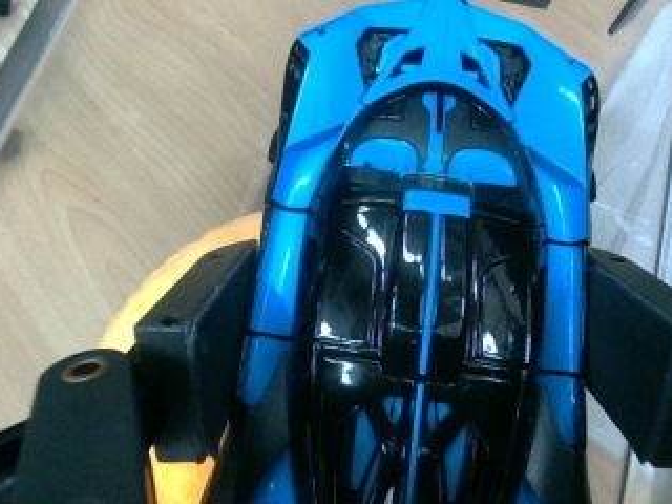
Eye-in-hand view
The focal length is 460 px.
Okay, the spot at pixel (652,118) versus the glossy blue-and-black toy car at (427,211): which one's closer to the camera?
glossy blue-and-black toy car at (427,211)

At what distance from the camera does the spot at pixel (517,376) appear? (in centimetres)
7.9

What's the range from the camera to the spot at pixel (166,442)? (in centimetres)
7.0

What distance is the wooden table at (76,190) from the camera at? (in centimetres)
25.1

Camera distance of the spot at pixel (143,360)? (in centimetres)
6.6

depth of the spot at pixel (85,135)
(in centimetres)
25.8

